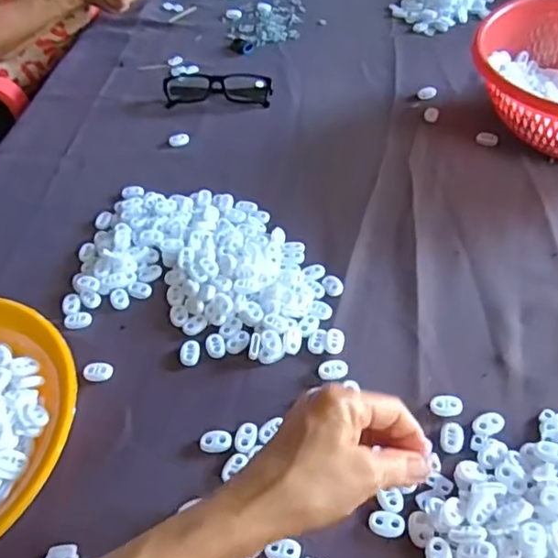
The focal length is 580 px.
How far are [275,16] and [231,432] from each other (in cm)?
71.1

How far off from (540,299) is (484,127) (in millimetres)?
258

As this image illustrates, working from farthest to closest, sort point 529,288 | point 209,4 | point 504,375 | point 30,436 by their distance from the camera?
point 209,4, point 529,288, point 504,375, point 30,436

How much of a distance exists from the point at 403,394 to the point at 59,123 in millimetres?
542

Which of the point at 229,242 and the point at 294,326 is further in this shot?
the point at 229,242

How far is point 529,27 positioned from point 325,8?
0.354 m

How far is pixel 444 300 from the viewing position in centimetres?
49.6

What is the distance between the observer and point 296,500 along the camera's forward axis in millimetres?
275

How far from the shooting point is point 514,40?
68.0cm

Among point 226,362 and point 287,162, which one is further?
point 287,162

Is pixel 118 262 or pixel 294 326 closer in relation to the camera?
pixel 294 326

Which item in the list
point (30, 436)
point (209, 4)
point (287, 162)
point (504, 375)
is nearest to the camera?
point (30, 436)

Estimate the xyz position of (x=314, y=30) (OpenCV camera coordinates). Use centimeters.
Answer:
(5.3, -36.4, 88.0)

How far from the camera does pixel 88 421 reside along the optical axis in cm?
43.8

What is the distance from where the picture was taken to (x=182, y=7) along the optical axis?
0.965 metres

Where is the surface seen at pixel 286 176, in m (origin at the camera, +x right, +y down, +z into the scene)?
(0.008, -0.111, 0.642)

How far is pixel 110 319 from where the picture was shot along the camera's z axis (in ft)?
1.678

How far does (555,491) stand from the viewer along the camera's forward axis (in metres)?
0.359

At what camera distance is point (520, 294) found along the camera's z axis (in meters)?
0.501

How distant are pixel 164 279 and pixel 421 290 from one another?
0.759 feet

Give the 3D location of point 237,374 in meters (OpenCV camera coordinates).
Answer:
(-0.033, 0.077, 0.463)

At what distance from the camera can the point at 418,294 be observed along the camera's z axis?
1.647 feet

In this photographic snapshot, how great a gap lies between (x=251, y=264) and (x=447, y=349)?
0.182 metres
